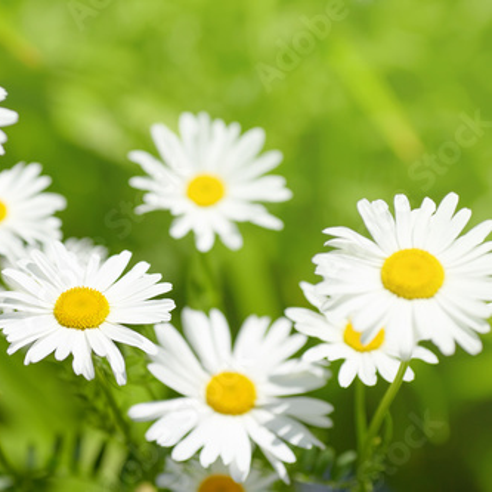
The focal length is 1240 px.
So how far away from us is the flower stem at column 377, row 424 in this picture (mm)? Number only.
Answer:
310
